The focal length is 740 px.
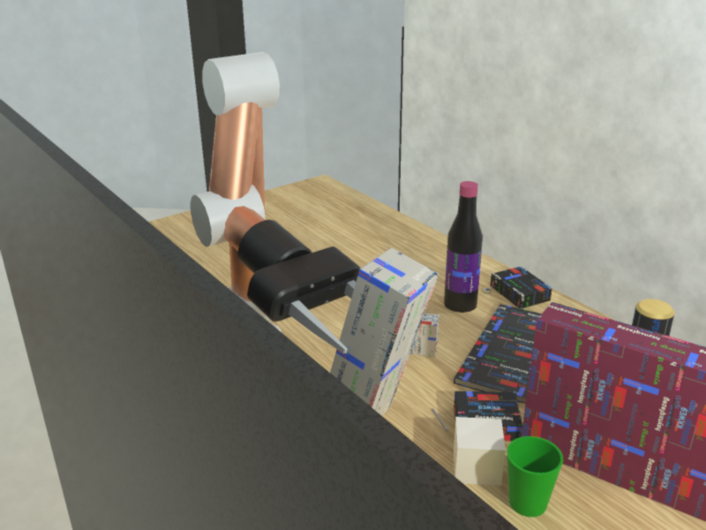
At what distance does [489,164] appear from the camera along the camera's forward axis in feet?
5.890

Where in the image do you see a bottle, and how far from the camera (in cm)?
[463,253], 125.2 cm

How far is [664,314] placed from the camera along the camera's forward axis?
1045 mm

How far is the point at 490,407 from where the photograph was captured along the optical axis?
102.6 centimetres

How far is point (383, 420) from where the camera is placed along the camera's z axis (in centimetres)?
47.3

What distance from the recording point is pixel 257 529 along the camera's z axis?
68.5 cm

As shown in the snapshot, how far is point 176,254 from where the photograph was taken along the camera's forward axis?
682 mm

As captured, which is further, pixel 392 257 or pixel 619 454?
pixel 619 454

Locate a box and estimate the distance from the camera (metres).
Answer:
(521, 287), 1.327 metres

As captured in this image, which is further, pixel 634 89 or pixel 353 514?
pixel 634 89

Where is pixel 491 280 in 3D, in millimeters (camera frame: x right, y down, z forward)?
(259, 29, 1380)

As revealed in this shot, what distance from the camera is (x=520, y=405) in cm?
107.7

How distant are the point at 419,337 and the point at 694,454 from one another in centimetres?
44.5

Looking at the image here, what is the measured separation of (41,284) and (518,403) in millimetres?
793

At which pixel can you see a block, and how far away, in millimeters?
[478,450], 913 millimeters

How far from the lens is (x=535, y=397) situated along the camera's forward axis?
95.2 cm

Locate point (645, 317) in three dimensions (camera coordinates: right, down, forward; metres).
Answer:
(0.417, 0.075, 1.050)

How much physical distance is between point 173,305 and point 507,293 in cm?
78.5

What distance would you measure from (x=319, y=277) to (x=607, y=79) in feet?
2.895
